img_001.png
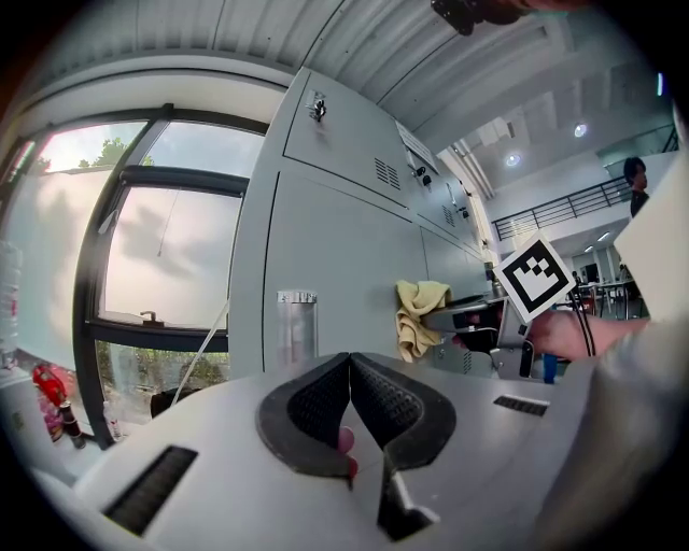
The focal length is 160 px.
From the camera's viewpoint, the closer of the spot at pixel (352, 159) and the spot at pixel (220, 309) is the spot at pixel (352, 159).
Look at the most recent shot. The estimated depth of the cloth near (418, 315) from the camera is 22.1 cm.
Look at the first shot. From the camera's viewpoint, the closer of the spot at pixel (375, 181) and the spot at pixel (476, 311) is the spot at pixel (476, 311).
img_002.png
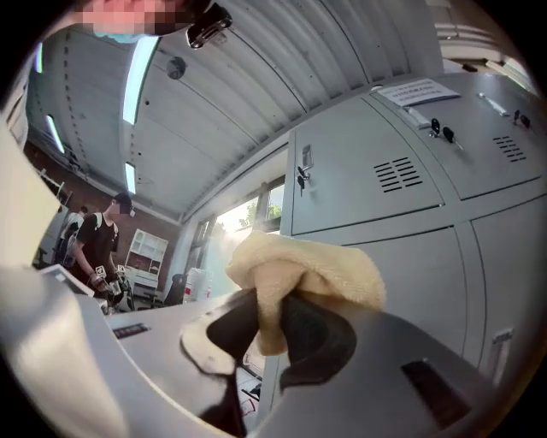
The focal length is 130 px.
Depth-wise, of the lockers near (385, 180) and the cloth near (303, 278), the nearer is the cloth.
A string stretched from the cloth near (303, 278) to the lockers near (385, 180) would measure 20.5 cm.
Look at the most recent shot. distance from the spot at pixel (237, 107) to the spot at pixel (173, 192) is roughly 255.1 cm
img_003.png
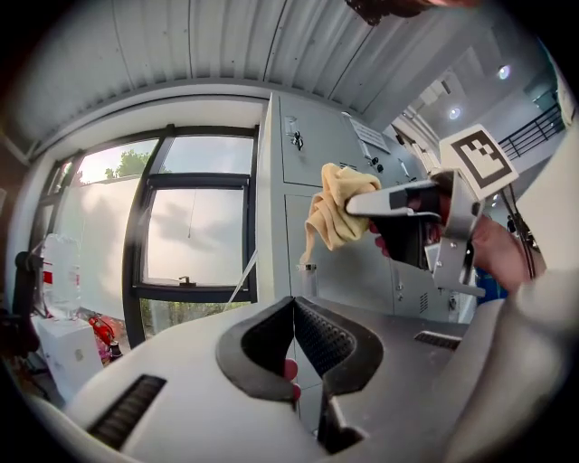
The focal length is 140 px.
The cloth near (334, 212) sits 17.4 cm from the camera.
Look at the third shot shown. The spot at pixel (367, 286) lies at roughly 28.5 cm from the camera.
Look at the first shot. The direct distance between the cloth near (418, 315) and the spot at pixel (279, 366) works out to 19.0 cm.
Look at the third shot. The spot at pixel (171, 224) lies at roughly 78.8 cm from the camera.
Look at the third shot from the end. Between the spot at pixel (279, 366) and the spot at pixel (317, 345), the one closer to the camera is the spot at pixel (279, 366).
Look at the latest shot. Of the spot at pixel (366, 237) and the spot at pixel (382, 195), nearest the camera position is the spot at pixel (382, 195).
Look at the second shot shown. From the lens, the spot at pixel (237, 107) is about 111.7 cm away.
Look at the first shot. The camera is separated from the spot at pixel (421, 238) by 31.9 cm.
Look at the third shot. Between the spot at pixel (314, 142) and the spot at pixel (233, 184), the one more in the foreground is the spot at pixel (314, 142).
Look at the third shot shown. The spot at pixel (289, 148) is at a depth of 32.2 cm.
